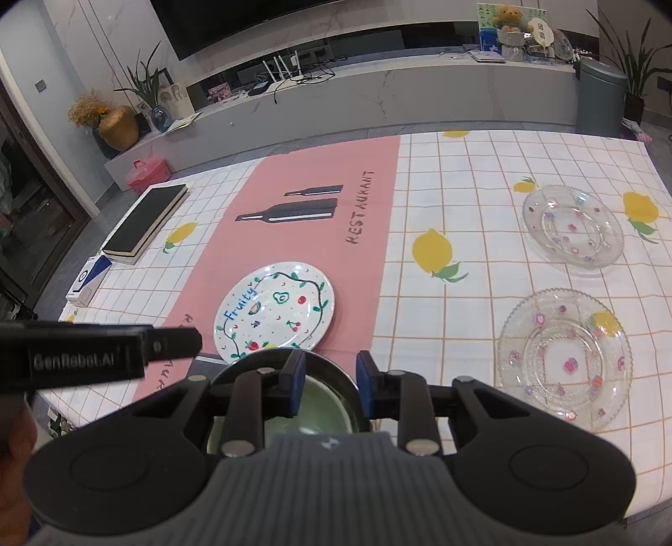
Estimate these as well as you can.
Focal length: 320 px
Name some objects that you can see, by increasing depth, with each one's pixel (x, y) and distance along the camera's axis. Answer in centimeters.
- clear glass plate: [563, 353]; 23.4 cm
- clear glass plate: [571, 224]; 31.8 cm
- white fruit-patterned plate: [287, 304]; 36.0 cm
- white blue box: [83, 290]; 50.6 cm
- black notebook: [157, 203]; 62.4 cm
- green potted plant: [147, 89]; 153.7 cm
- gold vase: [119, 128]; 170.8 cm
- pink plastic basket: [145, 173]; 174.3 cm

